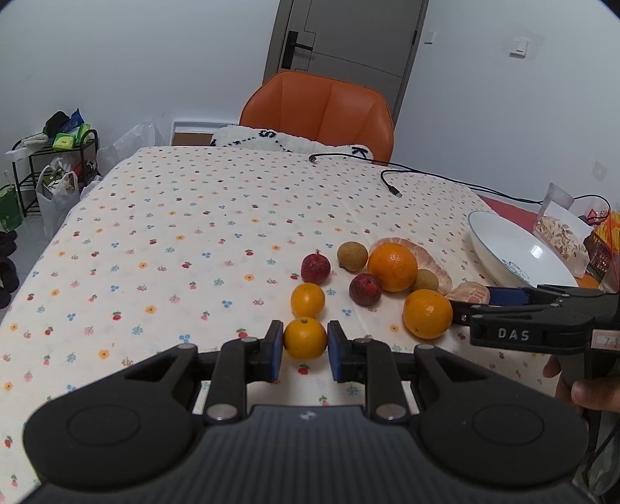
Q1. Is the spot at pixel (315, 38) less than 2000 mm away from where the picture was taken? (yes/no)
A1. yes

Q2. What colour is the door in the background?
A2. The door is grey.

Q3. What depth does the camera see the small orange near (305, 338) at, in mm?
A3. 144 mm

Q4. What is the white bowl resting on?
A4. The cloth-covered table

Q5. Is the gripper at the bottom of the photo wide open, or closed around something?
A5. It is closed around a small round orange fruit.

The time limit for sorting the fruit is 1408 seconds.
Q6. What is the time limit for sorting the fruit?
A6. 1408 seconds

